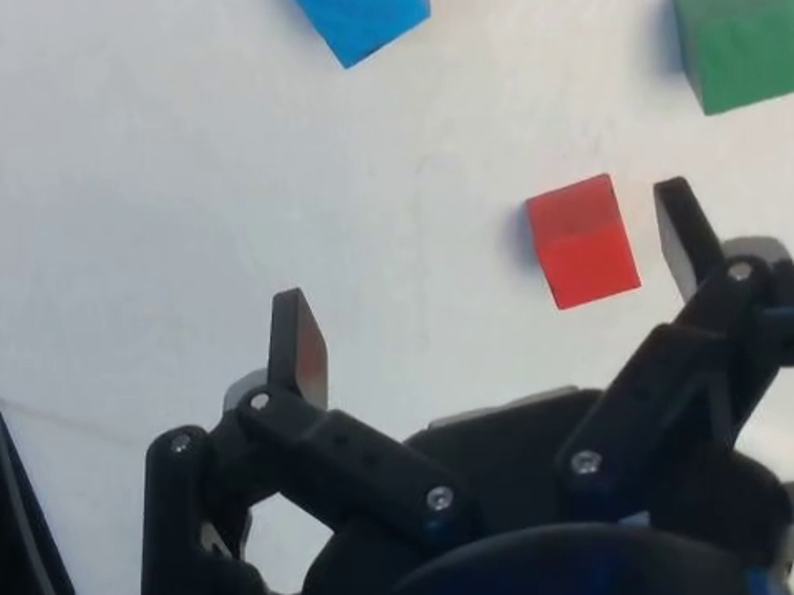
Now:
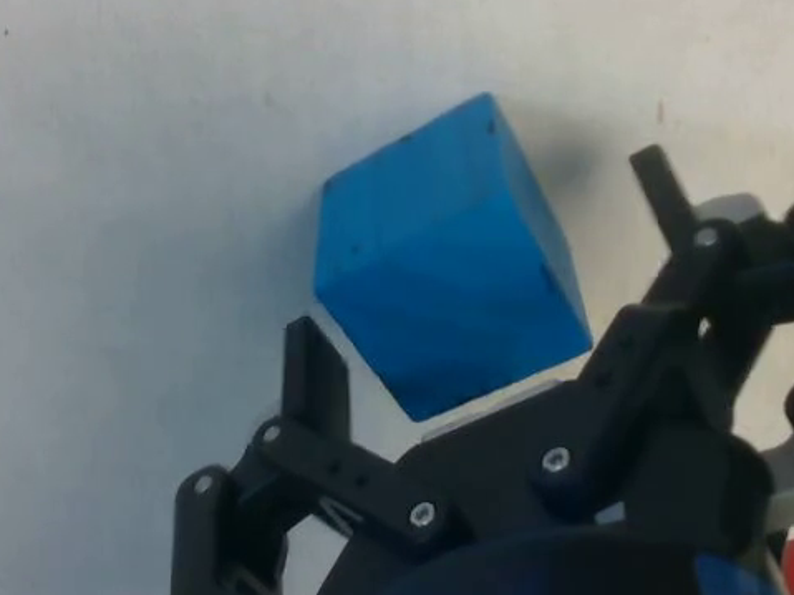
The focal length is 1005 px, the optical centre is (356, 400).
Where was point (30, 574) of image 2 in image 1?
[137, 230]
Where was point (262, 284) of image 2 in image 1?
[265, 14]
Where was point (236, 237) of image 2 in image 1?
out of view
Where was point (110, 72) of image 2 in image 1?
out of view
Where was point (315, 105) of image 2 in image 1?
out of view
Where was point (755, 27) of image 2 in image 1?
out of view
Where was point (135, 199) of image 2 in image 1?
out of view
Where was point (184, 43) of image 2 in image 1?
out of view
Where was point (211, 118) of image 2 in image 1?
out of view
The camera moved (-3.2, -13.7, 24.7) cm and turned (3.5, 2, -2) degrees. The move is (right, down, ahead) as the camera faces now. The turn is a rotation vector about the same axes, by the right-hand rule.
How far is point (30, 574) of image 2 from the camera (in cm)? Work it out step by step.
In image 1: (137, 230)
Lens distortion: small
Without the rotation = (137, 230) rotated by (-3.5, -2, 2) degrees = (107, 283)
Shift in y = 283 − 574 = -291 px
Pixels from centre = 283 − 400 = -117 px
Depth = (focal length × move down − pixels from centre × move ahead) / shift = (1005 × (-13.7) − (-117) × 24.7) / (-291) = (-13768.5 − (-2889.9)) / (-291) = -10878.6 / (-291) = 37.4 cm
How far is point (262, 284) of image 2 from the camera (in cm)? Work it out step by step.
In image 1: (265, 14)
Lens distortion: small
Without the rotation = (265, 14) rotated by (-3.5, -2, 2) degrees = (244, 78)
Shift in y = 78 − 284 = -206 px
Pixels from centre = 78 − 400 = -322 px
Depth = (focal length × move down − pixels from centre × move ahead) / shift = (1005 × (-13.7) − (-322) × 24.7) / (-206) = (-13768.5 − (-7953.4)) / (-206) = -5815.1 / (-206) = 28.2 cm
